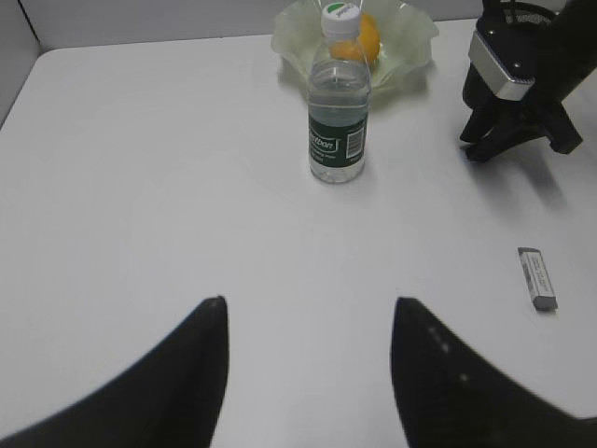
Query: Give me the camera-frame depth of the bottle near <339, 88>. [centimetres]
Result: 40.1 cm.
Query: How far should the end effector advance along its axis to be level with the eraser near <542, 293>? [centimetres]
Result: 23.2 cm.
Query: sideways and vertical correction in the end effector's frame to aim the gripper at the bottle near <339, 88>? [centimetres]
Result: 3.1 cm right and 3.0 cm up.
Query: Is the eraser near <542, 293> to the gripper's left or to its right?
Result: Right.
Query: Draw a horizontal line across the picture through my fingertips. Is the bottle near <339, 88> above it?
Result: Yes.
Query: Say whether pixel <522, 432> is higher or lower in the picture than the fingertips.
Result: Lower.
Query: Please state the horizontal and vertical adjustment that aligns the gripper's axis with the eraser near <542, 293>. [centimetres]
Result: 19.6 cm right and 12.6 cm down.
